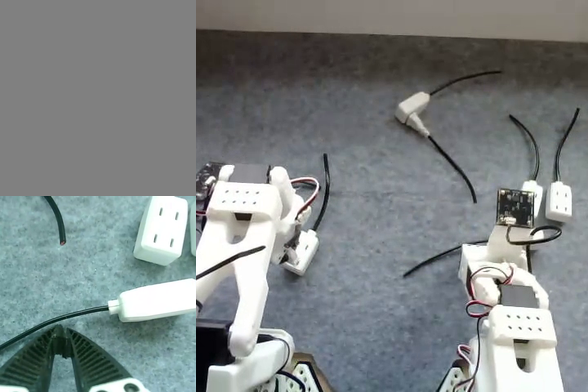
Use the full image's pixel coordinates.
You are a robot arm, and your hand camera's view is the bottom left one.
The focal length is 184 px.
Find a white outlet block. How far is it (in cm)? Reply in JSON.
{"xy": [161, 229], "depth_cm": 13.2}
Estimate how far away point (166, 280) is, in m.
0.14
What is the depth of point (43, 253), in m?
0.15
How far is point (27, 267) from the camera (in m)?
0.15
